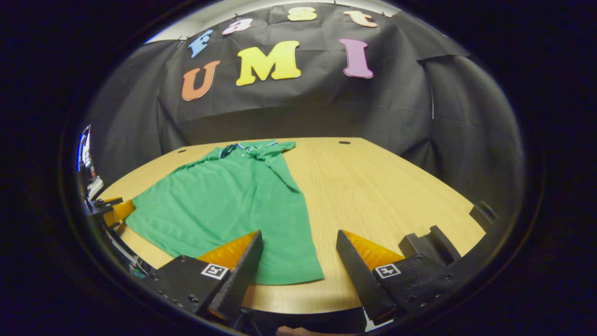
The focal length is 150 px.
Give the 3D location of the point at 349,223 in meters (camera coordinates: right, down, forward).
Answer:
(0.071, 0.083, 0.193)

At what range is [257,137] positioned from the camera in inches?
30.06

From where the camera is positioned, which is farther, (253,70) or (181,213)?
(253,70)

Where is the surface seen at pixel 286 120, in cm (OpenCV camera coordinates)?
(-6.5, -29.5, 70.4)

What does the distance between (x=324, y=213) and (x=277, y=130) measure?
24.68 inches

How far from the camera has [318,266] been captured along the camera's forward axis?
0.432ft

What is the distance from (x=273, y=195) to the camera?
273mm

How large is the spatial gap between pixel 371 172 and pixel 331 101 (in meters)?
0.49

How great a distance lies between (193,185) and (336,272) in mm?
354

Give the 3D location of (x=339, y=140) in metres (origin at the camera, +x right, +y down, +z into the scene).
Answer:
(0.183, -0.166, 0.662)

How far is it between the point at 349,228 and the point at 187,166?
512 mm

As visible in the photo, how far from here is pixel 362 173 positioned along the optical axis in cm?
34.3

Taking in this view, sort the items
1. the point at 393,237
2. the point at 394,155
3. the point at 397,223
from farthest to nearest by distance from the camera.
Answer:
the point at 394,155, the point at 397,223, the point at 393,237

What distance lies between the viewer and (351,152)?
493mm

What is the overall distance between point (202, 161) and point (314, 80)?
622 millimetres

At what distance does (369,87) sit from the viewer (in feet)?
1.87

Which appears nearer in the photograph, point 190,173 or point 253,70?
point 190,173

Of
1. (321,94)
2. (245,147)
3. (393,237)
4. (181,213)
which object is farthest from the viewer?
(321,94)

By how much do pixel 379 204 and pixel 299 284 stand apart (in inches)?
7.56

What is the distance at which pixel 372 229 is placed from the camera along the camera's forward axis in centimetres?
17.7

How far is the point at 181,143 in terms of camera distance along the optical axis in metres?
0.78

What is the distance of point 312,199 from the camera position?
25.6 centimetres

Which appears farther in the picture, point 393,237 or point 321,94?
point 321,94
